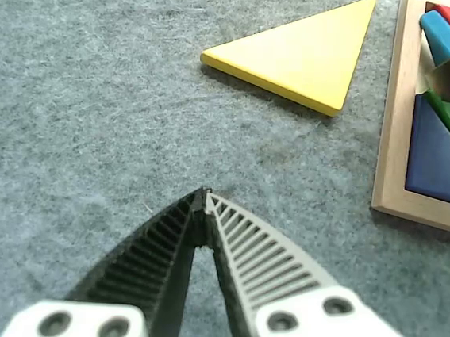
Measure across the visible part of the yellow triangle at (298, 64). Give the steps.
Physical span ≈ 4.3 cm
Endpoints: (286, 24), (313, 109)
Span in pixels = √((313 - 286)² + (109 - 24)²) = 89 px
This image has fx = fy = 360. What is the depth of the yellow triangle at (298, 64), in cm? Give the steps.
Depth = focal length · physical span / span in pixels = 360 · 4.3 / 89 = 17.4 cm
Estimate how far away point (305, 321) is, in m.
0.071
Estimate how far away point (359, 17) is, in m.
0.175
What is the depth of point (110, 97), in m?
0.160
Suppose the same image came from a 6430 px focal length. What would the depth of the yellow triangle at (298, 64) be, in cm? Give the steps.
Depth = focal length · physical span / span in pixels = 6430 · 4.3 / 89 = 310.7 cm
